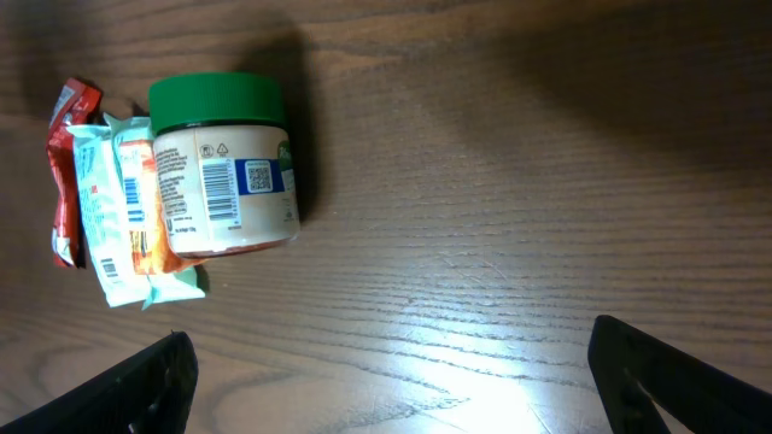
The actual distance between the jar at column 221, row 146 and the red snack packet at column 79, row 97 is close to 19.5 cm.
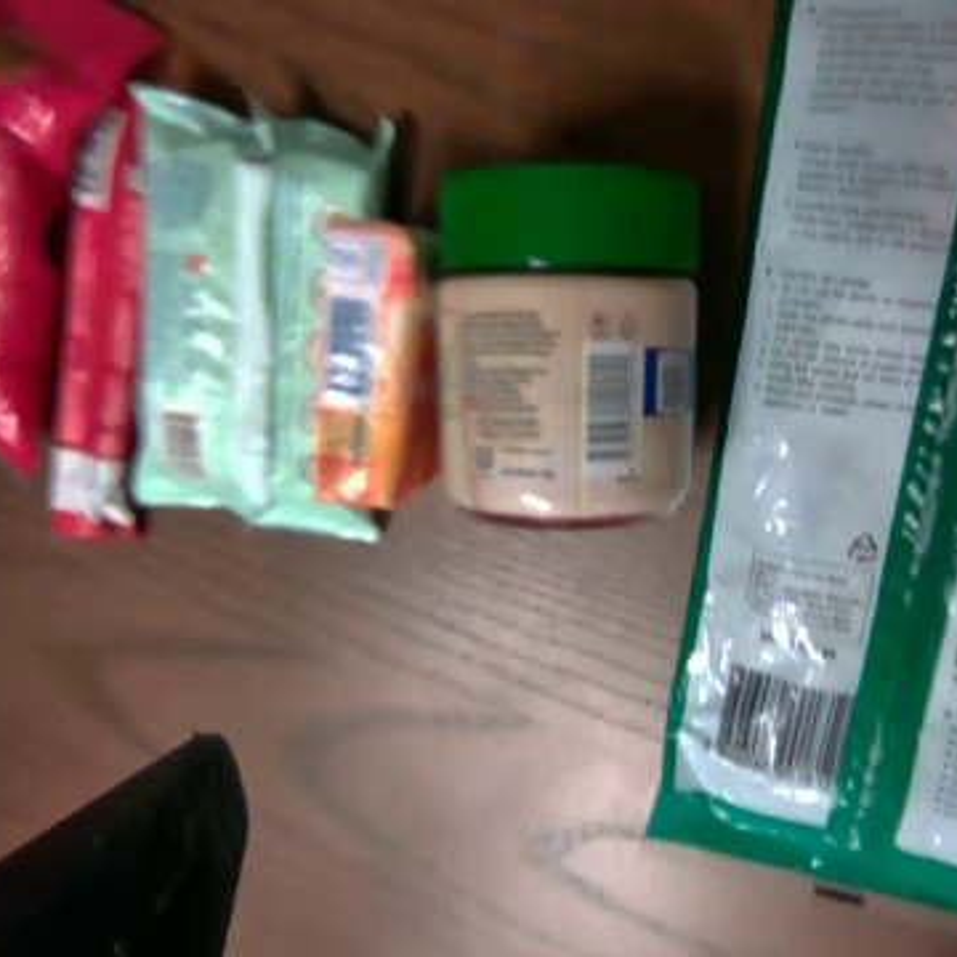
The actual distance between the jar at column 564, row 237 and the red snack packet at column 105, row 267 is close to 18.0 cm.
